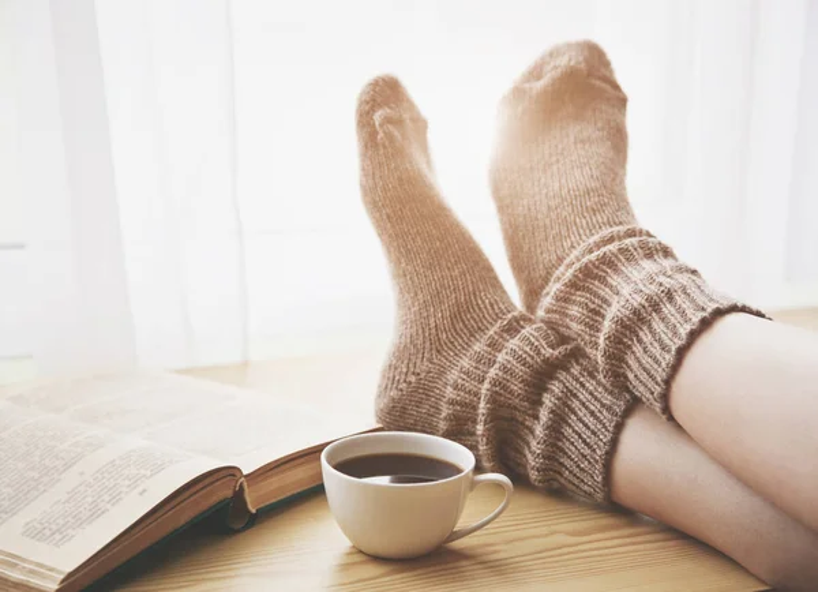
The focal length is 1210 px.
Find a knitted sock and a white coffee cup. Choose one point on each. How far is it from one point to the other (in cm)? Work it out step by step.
Knitted sock: pixel (472, 326), depth ~ 93.2 cm
White coffee cup: pixel (404, 501), depth ~ 69.8 cm
Difference across the image ~ 10.8 cm
Depth difference = 93.2 - 69.8 = 23.4 cm
Distance = sqrt(difference across the image**2 + depth difference**2) = sqrt(10.8**2 + 23.4**2) = 25.8 cm
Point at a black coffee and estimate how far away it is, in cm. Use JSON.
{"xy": [398, 468], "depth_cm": 74.2}
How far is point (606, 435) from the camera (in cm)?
79.8
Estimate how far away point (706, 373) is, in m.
0.738
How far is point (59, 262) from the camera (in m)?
1.080
